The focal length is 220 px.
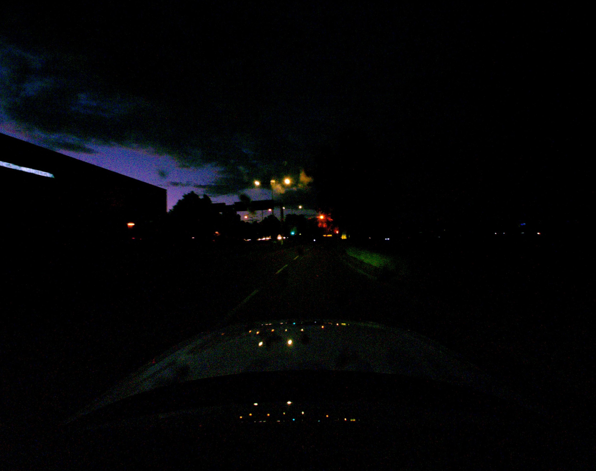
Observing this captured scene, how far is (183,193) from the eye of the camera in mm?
56832

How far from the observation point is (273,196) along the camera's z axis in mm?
27740

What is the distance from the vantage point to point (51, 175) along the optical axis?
113ft

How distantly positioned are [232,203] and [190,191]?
27.3 meters

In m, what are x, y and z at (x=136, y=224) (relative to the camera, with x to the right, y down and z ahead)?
(-38.62, -2.32, 52.04)

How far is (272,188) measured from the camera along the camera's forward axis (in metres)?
27.8

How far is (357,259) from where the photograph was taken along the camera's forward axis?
1207 centimetres

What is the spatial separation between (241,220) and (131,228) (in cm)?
3285

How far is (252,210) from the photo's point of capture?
1504 inches

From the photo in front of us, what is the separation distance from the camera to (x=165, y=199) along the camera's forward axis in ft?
202

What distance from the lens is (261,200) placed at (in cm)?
3814

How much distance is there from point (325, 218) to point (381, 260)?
24.8m

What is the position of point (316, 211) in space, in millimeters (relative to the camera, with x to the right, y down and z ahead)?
(2144, -3359, 34188)

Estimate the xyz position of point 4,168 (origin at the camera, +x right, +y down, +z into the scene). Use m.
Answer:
(-38.79, -8.41, 29.11)

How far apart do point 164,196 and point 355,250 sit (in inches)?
2514

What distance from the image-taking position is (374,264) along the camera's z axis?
9405 millimetres
